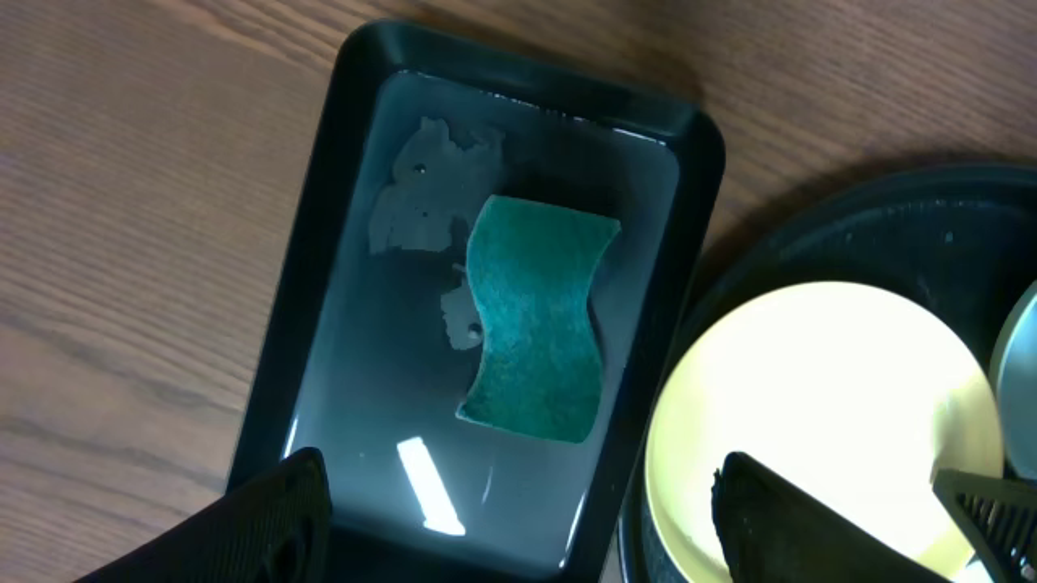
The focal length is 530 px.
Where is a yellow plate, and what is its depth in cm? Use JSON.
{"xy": [830, 381], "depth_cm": 28.5}
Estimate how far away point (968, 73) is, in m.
0.28
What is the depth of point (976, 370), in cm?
26.3
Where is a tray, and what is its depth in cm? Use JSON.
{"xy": [553, 136], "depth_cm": 28.0}
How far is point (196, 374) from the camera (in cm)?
28.9
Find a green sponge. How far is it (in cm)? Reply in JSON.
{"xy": [538, 243], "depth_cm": 25.3}
